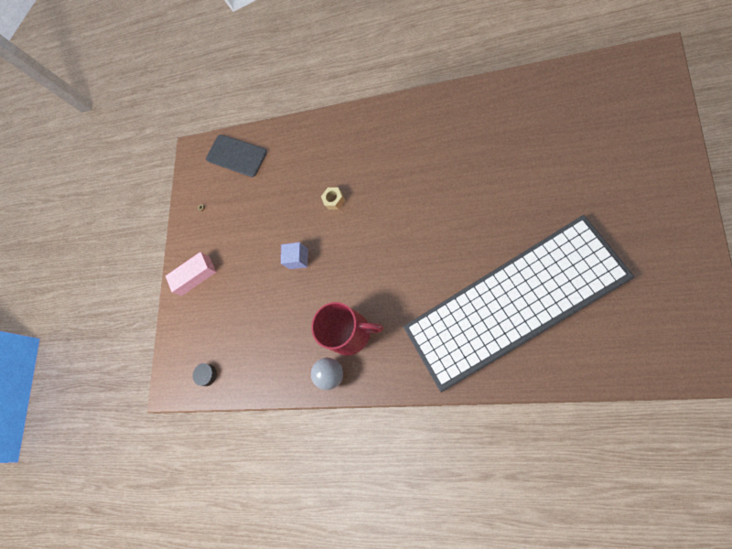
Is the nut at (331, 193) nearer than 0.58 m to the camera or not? Nope.
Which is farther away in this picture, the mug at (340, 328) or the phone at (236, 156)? phone
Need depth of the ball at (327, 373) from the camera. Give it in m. 0.90
